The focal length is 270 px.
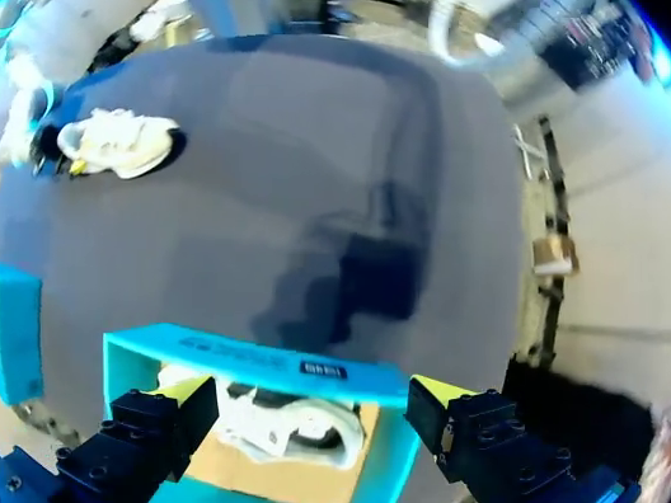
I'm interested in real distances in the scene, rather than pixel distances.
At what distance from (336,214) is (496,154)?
36.2cm

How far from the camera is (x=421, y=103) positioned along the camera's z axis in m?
0.451

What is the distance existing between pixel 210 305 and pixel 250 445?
8.28 inches

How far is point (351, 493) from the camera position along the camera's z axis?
321 mm

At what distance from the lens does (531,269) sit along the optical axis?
4.143 feet

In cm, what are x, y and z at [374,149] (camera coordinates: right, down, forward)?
(6.6, -17.1, 42.3)

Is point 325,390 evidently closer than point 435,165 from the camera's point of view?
Yes

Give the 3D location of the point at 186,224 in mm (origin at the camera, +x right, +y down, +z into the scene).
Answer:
(-235, -48, 379)

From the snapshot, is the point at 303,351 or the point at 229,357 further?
the point at 303,351

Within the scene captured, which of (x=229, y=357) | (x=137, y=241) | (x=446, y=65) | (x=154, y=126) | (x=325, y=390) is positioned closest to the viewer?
(x=325, y=390)

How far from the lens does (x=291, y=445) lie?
0.275 m

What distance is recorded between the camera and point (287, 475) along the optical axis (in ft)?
1.049

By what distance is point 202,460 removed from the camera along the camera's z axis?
0.309m

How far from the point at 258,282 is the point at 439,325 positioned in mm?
282

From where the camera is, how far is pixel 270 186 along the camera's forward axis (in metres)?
0.399

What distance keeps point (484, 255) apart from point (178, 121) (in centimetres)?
60.8

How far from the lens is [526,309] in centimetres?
122.7

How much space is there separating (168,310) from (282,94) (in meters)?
0.424

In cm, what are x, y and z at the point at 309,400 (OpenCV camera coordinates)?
(-3.0, 18.2, 29.1)

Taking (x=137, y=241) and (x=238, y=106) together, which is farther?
(x=238, y=106)

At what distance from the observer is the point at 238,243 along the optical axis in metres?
0.381

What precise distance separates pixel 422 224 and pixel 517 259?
8.28 inches

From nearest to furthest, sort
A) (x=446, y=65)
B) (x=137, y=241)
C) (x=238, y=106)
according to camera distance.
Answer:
1. (x=137, y=241)
2. (x=238, y=106)
3. (x=446, y=65)
